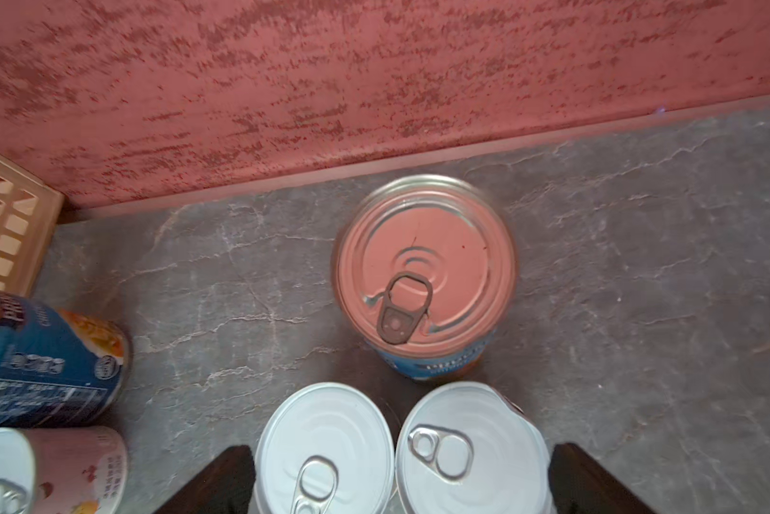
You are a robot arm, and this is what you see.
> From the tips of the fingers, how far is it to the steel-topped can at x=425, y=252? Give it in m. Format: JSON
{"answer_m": 0.086}
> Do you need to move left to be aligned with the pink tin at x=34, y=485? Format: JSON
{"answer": true}
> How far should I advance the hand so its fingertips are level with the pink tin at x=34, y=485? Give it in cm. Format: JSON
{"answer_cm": 5.2}
